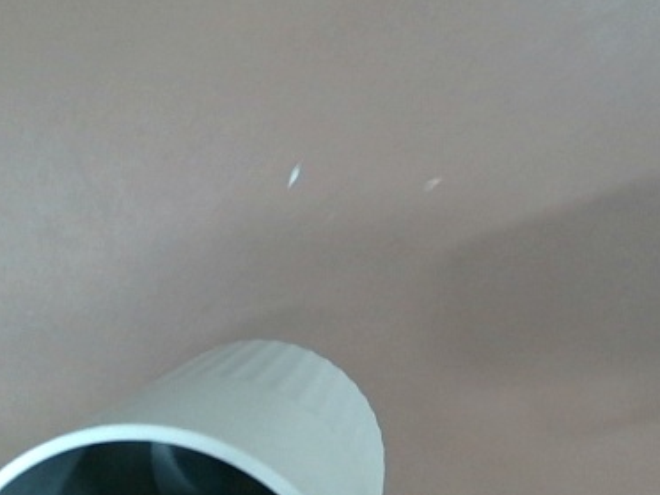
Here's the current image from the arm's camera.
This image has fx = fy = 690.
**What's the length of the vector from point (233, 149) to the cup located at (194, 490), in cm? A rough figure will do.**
17 cm

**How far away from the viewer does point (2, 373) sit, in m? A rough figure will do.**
0.38 m

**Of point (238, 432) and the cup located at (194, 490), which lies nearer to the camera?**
point (238, 432)

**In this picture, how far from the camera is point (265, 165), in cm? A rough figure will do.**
33 cm

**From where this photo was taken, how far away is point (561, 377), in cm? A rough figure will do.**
32 cm

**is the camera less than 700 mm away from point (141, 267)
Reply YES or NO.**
YES

